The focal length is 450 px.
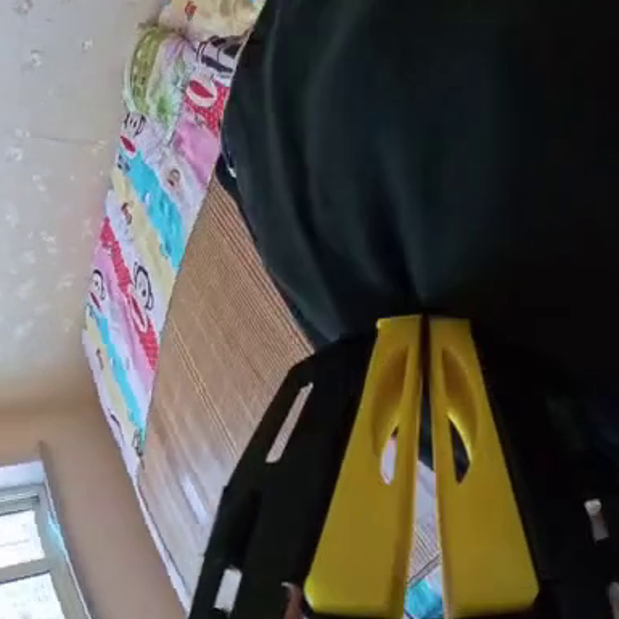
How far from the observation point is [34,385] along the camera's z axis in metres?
2.00

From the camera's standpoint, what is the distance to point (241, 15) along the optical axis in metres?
0.82

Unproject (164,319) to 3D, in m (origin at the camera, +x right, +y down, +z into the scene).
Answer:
(-0.367, 0.022, 1.129)

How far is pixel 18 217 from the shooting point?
1480mm

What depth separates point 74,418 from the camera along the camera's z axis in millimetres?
2073

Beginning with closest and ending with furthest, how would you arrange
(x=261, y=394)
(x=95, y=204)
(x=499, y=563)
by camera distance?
1. (x=499, y=563)
2. (x=261, y=394)
3. (x=95, y=204)

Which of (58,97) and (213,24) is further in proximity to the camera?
(58,97)

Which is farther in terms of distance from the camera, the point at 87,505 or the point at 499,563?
the point at 87,505

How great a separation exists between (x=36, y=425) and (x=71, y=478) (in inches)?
12.99

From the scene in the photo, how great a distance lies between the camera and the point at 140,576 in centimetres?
164.1

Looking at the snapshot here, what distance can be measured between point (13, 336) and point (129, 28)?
4.313 ft

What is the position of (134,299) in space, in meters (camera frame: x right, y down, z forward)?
(-0.533, -0.032, 1.339)

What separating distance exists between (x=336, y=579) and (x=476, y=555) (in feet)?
0.07

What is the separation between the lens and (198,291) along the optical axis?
0.95m

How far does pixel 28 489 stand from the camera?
1.90m

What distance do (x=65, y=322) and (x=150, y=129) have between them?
1045mm

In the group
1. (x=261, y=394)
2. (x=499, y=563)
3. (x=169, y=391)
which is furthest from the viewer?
(x=169, y=391)

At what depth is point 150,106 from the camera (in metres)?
1.14

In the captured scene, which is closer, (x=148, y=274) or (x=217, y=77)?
(x=217, y=77)

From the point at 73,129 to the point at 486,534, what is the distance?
1.67 meters

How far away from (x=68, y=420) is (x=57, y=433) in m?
0.09

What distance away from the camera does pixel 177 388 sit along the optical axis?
108.4 cm

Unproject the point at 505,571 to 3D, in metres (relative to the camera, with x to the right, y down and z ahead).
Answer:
(0.028, 0.039, 0.055)
